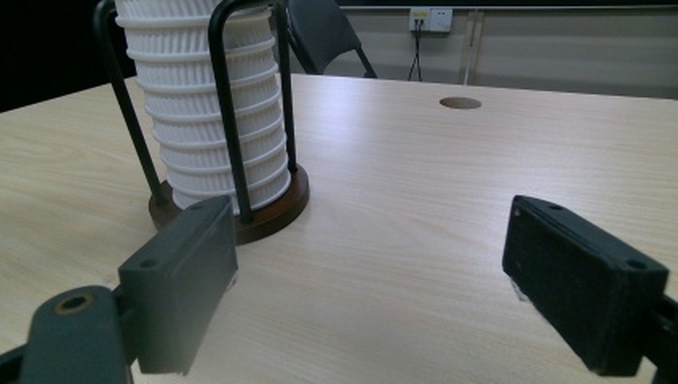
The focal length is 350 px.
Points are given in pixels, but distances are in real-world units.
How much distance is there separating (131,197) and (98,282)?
9.0cm

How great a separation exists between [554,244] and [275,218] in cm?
16.2

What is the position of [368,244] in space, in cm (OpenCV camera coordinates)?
(1.8, 3.1, 20.3)

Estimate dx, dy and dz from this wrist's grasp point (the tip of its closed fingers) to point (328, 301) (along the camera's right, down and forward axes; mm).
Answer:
(-14, 47, 56)

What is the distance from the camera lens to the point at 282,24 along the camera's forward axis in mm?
199

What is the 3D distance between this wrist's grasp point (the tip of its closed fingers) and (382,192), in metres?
0.140

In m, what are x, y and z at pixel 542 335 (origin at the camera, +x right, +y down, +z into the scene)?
(0.088, 0.062, 0.148)

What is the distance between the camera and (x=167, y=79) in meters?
0.169

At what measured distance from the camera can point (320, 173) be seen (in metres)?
0.279

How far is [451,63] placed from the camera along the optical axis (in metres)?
1.510

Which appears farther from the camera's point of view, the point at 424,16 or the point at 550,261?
the point at 424,16

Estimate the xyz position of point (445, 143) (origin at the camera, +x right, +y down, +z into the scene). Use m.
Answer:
(0.099, -0.044, 0.322)

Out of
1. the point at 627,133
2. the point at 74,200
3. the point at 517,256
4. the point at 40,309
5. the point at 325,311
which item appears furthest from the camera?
the point at 627,133

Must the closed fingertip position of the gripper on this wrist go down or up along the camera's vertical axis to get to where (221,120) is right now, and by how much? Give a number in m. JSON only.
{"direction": "up", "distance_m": 0.043}

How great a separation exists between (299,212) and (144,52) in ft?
0.404

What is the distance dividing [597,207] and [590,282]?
0.206 metres

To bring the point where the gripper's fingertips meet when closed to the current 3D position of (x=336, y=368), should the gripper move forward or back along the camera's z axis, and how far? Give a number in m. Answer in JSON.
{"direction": "forward", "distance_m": 0.026}

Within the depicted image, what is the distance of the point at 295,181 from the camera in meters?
0.245

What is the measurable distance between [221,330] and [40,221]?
174mm

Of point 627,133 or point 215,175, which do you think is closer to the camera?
point 215,175

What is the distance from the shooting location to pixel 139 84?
18.1 cm

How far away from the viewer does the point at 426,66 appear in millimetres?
1550

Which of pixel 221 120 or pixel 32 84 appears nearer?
pixel 221 120

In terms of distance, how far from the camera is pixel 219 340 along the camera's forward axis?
0.151 meters

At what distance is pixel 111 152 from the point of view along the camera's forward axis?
328 millimetres

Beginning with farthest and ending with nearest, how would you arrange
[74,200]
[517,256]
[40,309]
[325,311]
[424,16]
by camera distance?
[424,16] > [74,200] > [325,311] > [517,256] > [40,309]

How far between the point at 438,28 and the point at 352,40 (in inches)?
19.81
